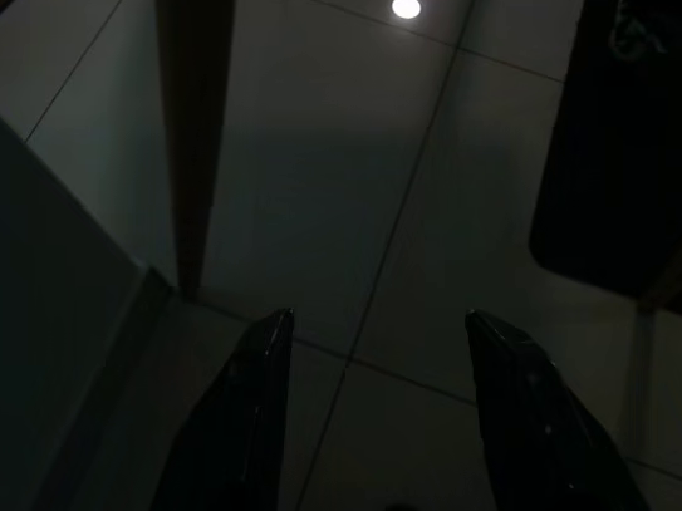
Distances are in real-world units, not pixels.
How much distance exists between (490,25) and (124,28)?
64.4 cm

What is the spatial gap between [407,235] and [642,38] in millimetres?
525

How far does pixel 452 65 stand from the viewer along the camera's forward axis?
0.91 m

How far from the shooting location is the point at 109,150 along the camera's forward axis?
2.652ft

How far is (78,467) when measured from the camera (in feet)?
1.99

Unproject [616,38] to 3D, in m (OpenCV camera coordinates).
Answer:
(0.479, -0.378, 0.890)

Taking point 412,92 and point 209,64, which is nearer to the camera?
point 209,64

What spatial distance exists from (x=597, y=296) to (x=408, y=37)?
54.9 cm

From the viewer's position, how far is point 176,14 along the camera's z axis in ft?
1.02

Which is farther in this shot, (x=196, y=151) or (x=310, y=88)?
(x=310, y=88)

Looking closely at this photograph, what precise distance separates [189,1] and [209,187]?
202 millimetres

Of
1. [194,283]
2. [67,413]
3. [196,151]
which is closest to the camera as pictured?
[196,151]

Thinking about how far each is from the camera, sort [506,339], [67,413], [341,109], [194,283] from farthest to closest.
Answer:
[341,109], [194,283], [67,413], [506,339]

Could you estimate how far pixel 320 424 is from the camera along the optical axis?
67.7 centimetres

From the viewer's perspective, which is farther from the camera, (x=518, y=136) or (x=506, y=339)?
(x=518, y=136)

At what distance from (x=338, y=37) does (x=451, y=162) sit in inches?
11.99

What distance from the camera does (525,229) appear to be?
0.81 m

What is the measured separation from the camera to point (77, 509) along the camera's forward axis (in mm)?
608

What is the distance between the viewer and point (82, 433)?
59.2 cm

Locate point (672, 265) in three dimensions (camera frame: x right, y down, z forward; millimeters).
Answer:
(442, 13, 675)

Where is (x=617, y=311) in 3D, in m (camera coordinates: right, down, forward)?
(0.424, 0.087, 0.778)

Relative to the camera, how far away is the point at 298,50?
89.4 centimetres

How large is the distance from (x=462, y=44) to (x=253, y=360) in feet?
3.13
